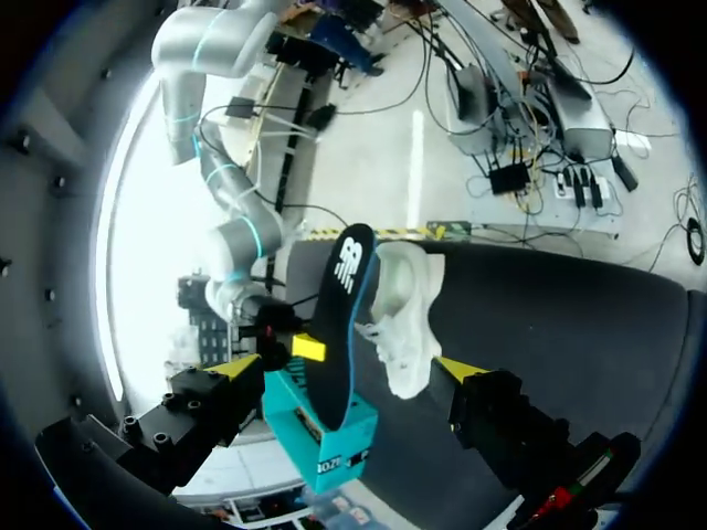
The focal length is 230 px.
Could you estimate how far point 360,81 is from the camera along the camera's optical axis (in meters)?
1.963

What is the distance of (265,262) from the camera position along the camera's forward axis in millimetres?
3186

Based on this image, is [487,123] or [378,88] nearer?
[487,123]

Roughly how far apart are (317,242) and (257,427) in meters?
3.554

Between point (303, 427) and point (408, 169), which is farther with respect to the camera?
point (408, 169)

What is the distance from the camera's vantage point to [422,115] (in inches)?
53.39

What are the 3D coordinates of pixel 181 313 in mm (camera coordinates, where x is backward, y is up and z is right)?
(-2418, -544, -2193)

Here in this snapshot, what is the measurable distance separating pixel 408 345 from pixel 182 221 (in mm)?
3018

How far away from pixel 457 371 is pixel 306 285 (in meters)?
0.757

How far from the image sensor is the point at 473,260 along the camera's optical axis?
0.358 m

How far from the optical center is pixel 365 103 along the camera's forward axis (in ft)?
6.215

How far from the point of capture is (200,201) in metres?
2.407

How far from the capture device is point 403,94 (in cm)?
149.9

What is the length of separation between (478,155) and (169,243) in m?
3.168

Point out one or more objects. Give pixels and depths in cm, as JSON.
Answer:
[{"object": "insole", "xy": [334, 320], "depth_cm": 25.7}]

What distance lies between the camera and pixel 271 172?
297.2 centimetres

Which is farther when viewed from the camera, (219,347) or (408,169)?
(219,347)

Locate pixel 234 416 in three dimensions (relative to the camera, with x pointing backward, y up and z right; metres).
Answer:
(-0.071, -0.058, -0.046)
